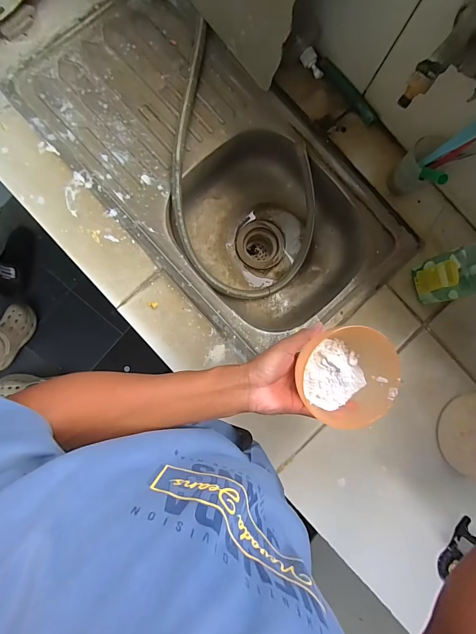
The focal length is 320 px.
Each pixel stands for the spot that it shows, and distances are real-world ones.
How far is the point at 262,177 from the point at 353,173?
195 mm

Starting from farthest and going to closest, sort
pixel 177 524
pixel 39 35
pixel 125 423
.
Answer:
pixel 39 35 > pixel 125 423 > pixel 177 524

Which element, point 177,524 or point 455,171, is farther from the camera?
point 455,171

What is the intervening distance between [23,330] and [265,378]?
1.325 m

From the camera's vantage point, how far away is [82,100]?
57.8 centimetres

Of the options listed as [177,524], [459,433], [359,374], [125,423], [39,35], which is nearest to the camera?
[177,524]

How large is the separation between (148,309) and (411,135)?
58.1 cm

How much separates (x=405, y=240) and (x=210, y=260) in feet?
1.279

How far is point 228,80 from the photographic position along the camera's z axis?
60.2 cm

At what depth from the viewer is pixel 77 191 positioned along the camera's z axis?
56.2 centimetres

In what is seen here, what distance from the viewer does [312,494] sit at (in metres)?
0.553

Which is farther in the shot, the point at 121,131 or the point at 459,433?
the point at 121,131

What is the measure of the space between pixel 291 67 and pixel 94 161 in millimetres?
404

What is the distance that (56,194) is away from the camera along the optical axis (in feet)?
1.830

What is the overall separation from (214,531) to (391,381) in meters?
0.271

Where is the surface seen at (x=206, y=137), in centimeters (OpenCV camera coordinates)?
(-5.9, -33.7, 59.3)

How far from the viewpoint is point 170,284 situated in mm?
562

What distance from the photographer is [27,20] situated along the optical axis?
0.571m

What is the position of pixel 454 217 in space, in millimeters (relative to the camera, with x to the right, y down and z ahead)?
(416, -191, 607)

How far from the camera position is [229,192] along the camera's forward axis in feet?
2.300

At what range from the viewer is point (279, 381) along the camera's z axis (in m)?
0.397

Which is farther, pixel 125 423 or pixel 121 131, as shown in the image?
pixel 121 131

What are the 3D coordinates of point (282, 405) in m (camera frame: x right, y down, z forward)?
(0.054, 0.108, 0.383)
